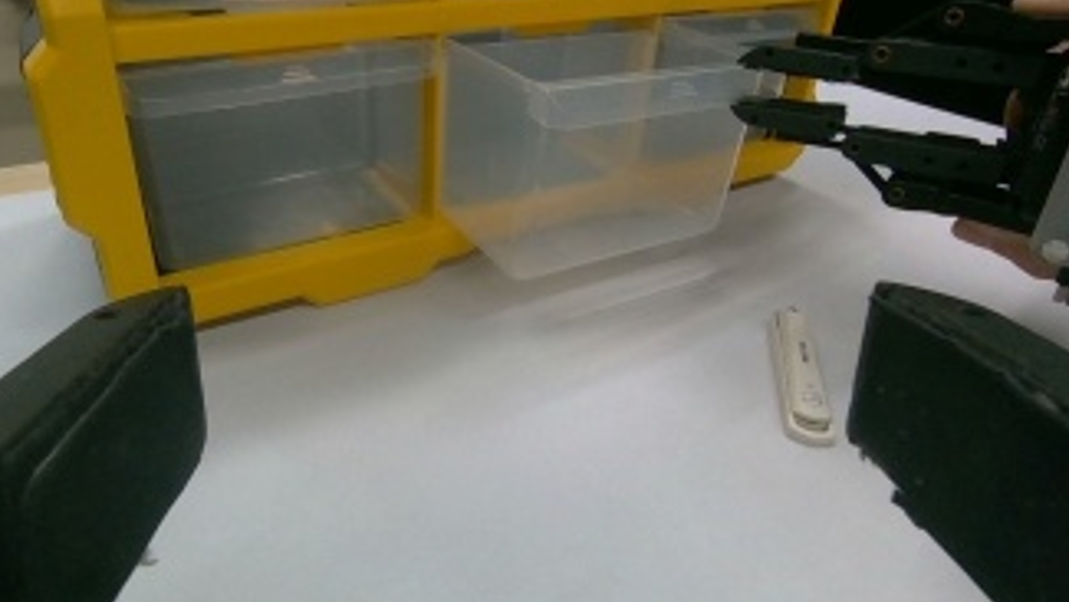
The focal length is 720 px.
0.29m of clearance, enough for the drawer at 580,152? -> Yes
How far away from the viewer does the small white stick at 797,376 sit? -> 26.3cm
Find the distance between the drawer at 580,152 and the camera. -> 26.3cm
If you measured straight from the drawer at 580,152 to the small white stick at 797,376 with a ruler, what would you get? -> 11.5cm
